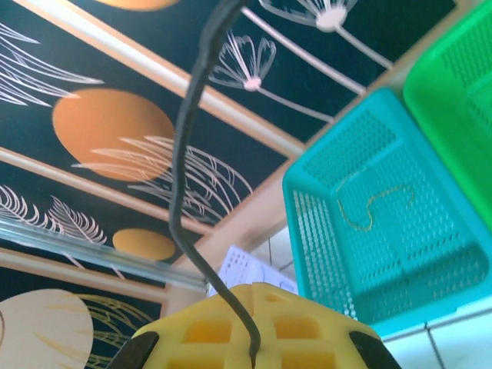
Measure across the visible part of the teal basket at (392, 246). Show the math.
Actual size ≈ 25.9 cm
Edges: (298, 286), (452, 179)
Size in pixels = √((452 - 298)² + (286 - 179)²) = 188 px
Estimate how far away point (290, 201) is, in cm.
58.9
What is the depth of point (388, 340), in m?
0.434
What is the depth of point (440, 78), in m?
0.461
